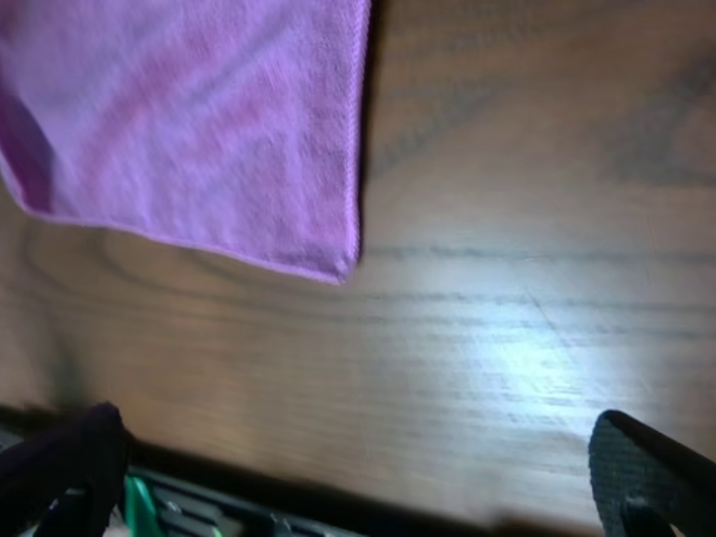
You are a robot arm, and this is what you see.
| required lateral move for the cloth seen at <170, 106> | Left |
| forward reach from the gripper tips to the cloth seen at <170, 106> | 7.7 in |
| Wrist camera up/down from the gripper axis toward the cloth seen at <170, 106> | Up |
